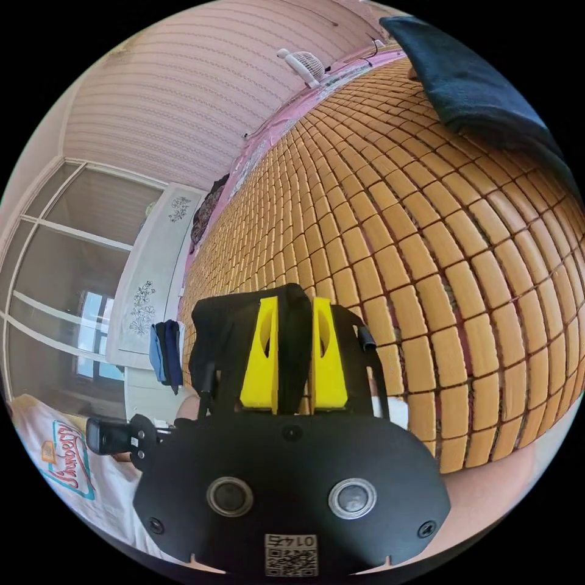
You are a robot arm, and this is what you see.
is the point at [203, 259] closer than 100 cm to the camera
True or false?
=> true
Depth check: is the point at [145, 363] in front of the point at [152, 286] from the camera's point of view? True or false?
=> true
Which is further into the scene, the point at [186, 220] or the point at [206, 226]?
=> the point at [186, 220]
